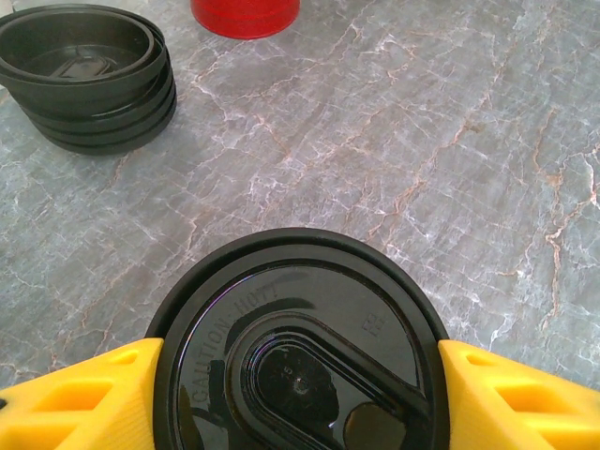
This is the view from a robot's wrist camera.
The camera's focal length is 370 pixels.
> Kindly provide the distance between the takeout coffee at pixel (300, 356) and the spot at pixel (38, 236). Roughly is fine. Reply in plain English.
The takeout coffee at pixel (300, 356) and the spot at pixel (38, 236) are 20 cm apart.
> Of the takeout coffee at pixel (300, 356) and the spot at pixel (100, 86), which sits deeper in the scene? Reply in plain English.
Of the two, the takeout coffee at pixel (300, 356) and the spot at pixel (100, 86), the farther is the spot at pixel (100, 86).
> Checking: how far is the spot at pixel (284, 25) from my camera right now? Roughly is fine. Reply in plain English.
The spot at pixel (284, 25) lies at roughly 30 cm from the camera.
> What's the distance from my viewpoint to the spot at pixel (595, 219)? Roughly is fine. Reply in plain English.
Seen from the camera, the spot at pixel (595, 219) lies at a depth of 24 cm.
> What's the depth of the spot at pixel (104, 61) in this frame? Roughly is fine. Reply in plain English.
The depth of the spot at pixel (104, 61) is 22 cm.
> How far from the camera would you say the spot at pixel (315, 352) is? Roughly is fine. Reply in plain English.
Relative to the camera, the spot at pixel (315, 352) sits at a depth of 9 cm.
